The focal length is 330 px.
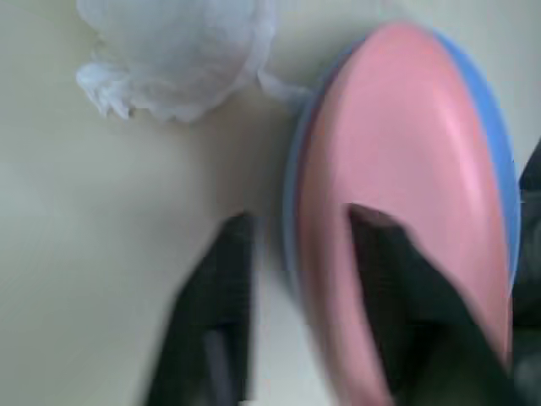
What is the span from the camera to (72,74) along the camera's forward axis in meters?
0.110

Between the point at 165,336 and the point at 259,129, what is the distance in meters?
0.106

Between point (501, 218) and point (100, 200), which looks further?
point (501, 218)

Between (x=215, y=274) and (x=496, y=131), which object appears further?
(x=496, y=131)

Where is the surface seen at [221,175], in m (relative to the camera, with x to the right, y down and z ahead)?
(-0.019, -0.011, 0.138)

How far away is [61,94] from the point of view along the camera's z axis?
0.109 meters

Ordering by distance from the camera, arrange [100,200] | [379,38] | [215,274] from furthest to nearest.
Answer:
[379,38] → [100,200] → [215,274]

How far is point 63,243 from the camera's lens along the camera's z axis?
0.354ft

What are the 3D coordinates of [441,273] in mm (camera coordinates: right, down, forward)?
(36, 15, 69)

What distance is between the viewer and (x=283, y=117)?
0.157m

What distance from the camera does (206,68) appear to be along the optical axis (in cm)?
13.2

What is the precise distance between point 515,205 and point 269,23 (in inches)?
8.23

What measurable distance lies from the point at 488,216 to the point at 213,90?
21.0 centimetres

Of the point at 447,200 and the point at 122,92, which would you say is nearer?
the point at 122,92

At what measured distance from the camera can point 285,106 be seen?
6.23 inches

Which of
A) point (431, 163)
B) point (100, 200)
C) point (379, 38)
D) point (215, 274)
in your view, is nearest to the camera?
point (215, 274)

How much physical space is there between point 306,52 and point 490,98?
0.146 m

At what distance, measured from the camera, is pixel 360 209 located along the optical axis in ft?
0.309

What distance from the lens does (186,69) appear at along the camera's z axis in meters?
0.127

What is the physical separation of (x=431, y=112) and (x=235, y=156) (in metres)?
0.123

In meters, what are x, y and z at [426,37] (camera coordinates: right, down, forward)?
(0.087, -0.089, 0.179)

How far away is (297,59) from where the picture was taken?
16.4 cm

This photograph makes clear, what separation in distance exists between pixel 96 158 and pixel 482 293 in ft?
0.721
